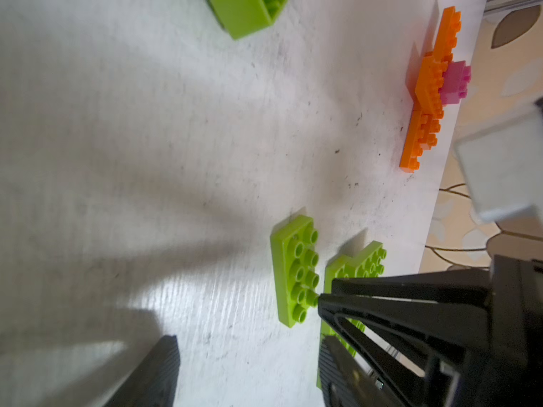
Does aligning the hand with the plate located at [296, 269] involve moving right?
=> Yes
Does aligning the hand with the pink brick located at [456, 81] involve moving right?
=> Yes
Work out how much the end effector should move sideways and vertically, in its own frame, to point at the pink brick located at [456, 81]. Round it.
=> Right 22 centimetres, then up 9 centimetres
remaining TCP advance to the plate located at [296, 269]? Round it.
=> 5 centimetres
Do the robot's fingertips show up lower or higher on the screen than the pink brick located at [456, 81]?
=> Lower
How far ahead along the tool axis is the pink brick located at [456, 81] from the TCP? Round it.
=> 23 centimetres
